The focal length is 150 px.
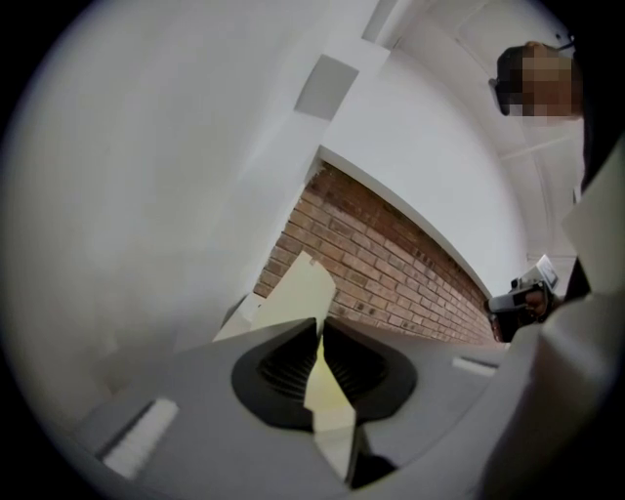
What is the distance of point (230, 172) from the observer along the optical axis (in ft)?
1.15

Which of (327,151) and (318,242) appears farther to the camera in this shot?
(318,242)

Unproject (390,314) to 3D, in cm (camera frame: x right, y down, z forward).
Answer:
(42.4, 38.5, 72.6)

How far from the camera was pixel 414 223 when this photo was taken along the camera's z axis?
742mm

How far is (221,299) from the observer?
1.351 feet

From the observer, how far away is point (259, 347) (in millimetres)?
67

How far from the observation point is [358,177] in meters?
0.59

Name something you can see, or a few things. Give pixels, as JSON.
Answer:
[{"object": "folder", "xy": [303, 288]}]

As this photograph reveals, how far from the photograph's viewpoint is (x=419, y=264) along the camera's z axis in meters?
0.75

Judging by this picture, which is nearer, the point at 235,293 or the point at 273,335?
the point at 273,335

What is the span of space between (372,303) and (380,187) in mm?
564

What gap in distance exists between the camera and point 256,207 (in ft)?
1.41

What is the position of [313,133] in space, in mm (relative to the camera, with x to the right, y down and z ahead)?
(-2, -409, 453)

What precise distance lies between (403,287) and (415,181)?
0.56 m

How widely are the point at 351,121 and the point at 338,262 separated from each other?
631 mm

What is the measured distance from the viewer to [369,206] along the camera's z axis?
2.283 feet

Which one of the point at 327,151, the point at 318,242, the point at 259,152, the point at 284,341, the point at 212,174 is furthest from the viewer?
the point at 318,242

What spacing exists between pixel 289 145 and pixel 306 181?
201 millimetres
